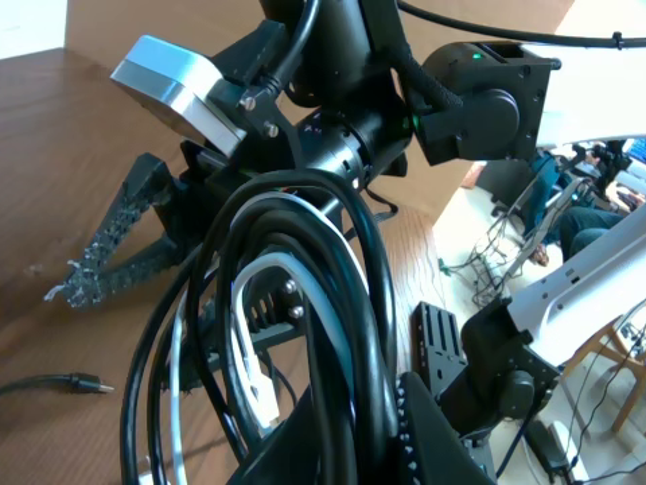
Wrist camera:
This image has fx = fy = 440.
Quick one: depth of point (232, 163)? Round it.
About 23 centimeters.
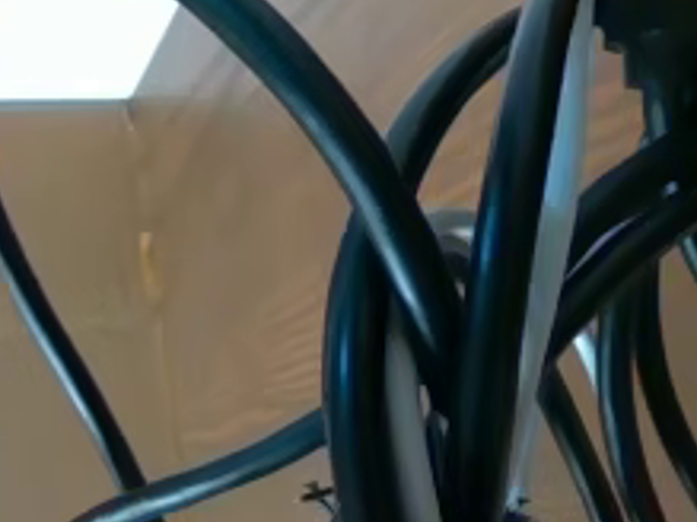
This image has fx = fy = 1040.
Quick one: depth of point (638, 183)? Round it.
About 13 centimeters.
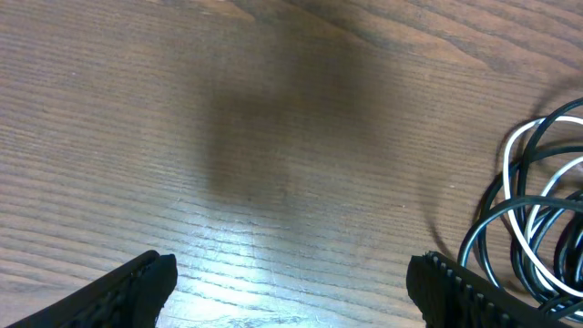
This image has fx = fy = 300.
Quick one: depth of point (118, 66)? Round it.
About 18 centimeters.
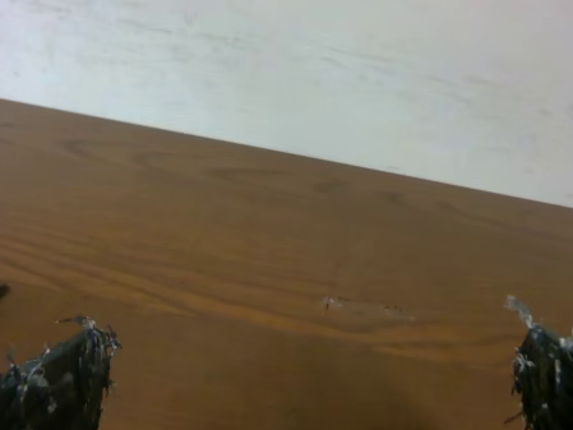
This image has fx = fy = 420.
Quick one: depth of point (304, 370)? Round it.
About 29 centimeters.
